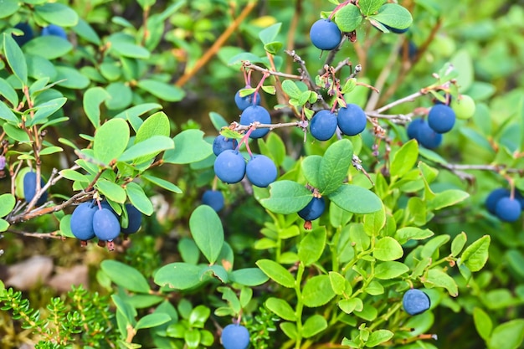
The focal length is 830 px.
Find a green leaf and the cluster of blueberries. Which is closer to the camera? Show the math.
Green leaf: at (207, 232), depth ≈ 26.0 cm
Cluster of blueberries: at (103, 222), depth ≈ 22.4 cm
Depths: 22.4 < 26.0
Closer to the camera: cluster of blueberries
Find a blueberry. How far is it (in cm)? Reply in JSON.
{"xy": [83, 221], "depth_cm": 22.8}
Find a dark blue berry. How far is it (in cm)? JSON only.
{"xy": [229, 166], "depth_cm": 22.9}
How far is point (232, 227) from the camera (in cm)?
33.4
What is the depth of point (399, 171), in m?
0.269
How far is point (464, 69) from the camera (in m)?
0.343
